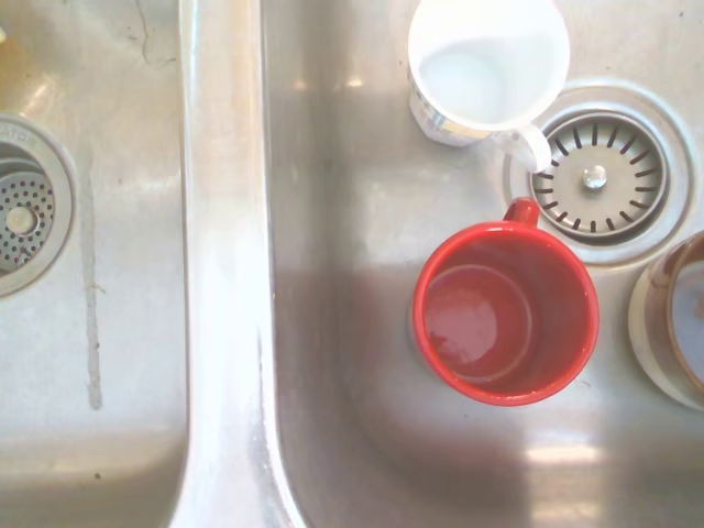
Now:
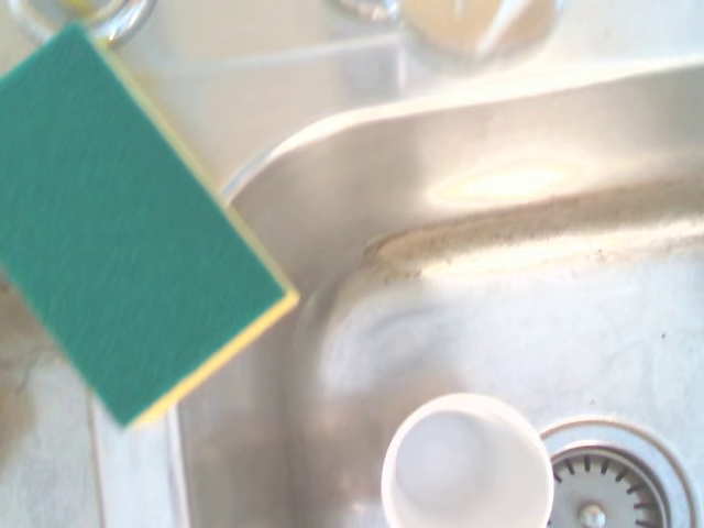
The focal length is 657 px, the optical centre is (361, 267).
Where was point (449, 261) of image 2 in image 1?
out of view
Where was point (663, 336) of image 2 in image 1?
[681, 14]
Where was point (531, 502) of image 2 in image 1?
[543, 90]
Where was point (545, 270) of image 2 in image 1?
out of view
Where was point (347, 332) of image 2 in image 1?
out of view
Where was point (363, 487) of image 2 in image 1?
[378, 130]
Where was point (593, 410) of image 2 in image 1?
[607, 77]
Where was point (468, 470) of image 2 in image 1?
[481, 112]
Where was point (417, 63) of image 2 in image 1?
out of view
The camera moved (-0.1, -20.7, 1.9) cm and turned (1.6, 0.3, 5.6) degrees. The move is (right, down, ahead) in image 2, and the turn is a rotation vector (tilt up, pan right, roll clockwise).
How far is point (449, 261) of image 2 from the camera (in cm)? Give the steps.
Same point in image 1: out of view, so can't triangulate
Depth: about 40.7 cm
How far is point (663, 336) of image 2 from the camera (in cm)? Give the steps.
Same point in image 1: (681, 14)
Lens distortion: small
Corrected for the turn = (681, 14) rotated by (-1.6, -0.3, -5.6) degrees = (648, 6)
Parallax in y = 6 - 336 = -330 px
Pixels from centre = 6 - 267 = -261 px
Depth = (focal length * move down - pixels from centre * move ahead) / parallax = (657 * (-20.7) - (-261) * 1.9) / (-330) = (-13599.9 - (-495.9)) / (-330) = -13104 / (-330) = 39.7 cm
